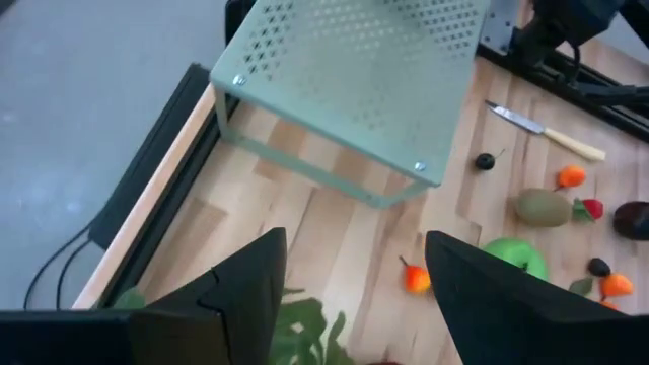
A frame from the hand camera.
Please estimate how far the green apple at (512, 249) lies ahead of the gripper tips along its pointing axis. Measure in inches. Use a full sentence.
Projected onto the approach axis, the distance from the fingertips to the green apple at (512, 249) comes to 9 in.
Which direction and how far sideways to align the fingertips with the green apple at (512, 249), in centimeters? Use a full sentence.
Centering the tool tip on the green apple at (512, 249) calls for a sideways translation of 20 cm right.
